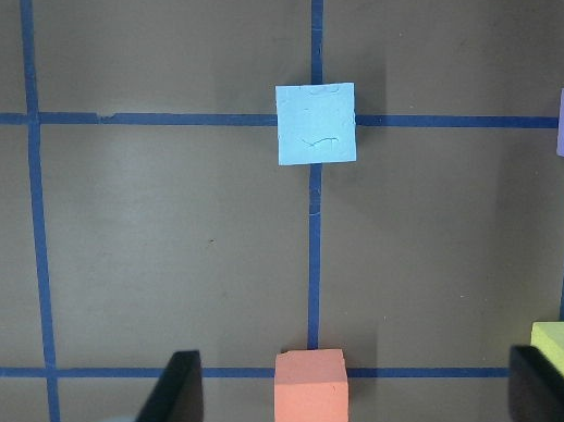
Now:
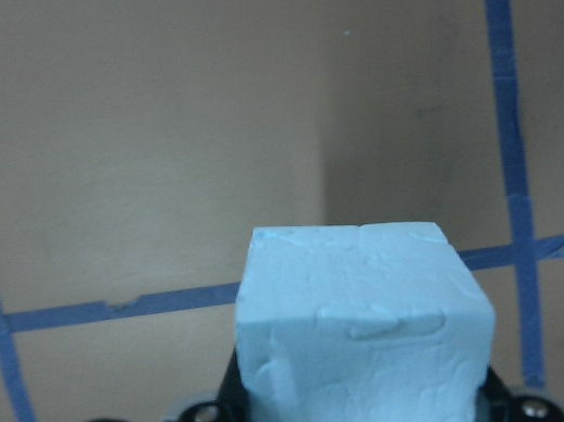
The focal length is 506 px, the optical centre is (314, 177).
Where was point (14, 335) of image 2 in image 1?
[41, 125]
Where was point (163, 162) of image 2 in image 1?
[142, 42]
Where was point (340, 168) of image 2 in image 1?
[231, 60]
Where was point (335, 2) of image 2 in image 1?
out of view
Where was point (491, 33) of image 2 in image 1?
[313, 6]
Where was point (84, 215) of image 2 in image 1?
[94, 63]
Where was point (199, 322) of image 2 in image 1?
[145, 133]
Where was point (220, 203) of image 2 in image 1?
[167, 69]
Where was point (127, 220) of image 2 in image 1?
[117, 69]
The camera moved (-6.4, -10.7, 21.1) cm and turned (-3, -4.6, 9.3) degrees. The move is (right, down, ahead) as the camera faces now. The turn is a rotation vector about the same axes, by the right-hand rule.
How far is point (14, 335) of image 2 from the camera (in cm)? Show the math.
Same point in image 1: (41, 125)
Lens distortion: small
With the camera's turn undone = (41, 125) rotated by (3, 4.6, -9.3) degrees = (84, 141)
Disparity in y = 141 - 335 = -194 px
Pixels from centre = 141 - 177 = -36 px
Depth = (focal length * move down - pixels from centre * move ahead) / disparity = (506 * (-10.7) - (-36) * 21.1) / (-194) = (-5414.2 - (-759.6)) / (-194) = -4654.6 / (-194) = 24.0 cm
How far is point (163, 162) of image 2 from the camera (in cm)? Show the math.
Same point in image 1: (142, 42)
Lens distortion: small
With the camera's turn undone = (142, 42) rotated by (3, 4.6, -9.3) degrees = (163, 43)
Disparity in y = 43 - 162 = -119 px
Pixels from centre = 43 - 177 = -134 px
Depth = (focal length * move down - pixels from centre * move ahead) / disparity = (506 * (-10.7) - (-134) * 21.1) / (-119) = (-5414.2 - (-2827.4)) / (-119) = -2586.8 / (-119) = 21.7 cm
